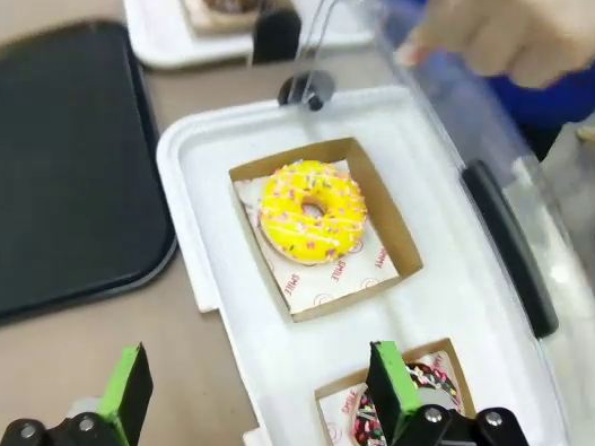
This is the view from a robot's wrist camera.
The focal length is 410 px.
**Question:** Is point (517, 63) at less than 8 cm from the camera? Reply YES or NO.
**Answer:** NO

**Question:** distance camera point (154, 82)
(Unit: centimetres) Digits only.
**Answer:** 41

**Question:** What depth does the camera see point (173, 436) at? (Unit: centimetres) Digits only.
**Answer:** 28

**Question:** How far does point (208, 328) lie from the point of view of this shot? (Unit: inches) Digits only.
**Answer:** 13

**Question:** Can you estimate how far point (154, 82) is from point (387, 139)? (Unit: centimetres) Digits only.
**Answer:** 26

